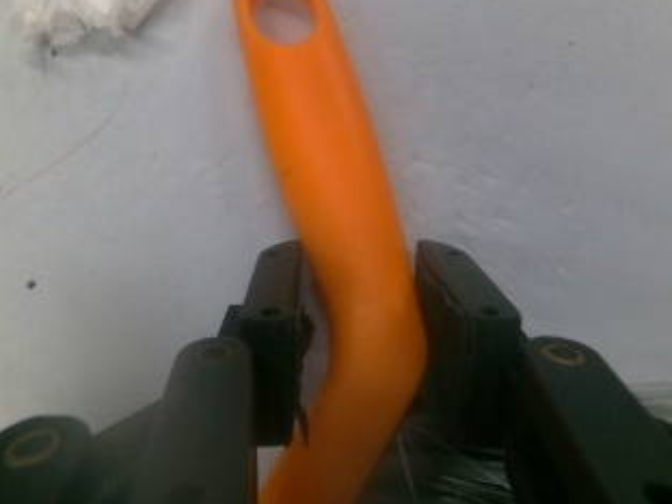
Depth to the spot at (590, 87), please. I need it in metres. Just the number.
0.120
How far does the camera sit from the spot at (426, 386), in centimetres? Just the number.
8.7
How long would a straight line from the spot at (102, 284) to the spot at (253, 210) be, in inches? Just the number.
1.6
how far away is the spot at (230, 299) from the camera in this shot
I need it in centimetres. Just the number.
10.9
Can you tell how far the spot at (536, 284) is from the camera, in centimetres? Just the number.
11.0
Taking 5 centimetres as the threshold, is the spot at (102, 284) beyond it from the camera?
Yes
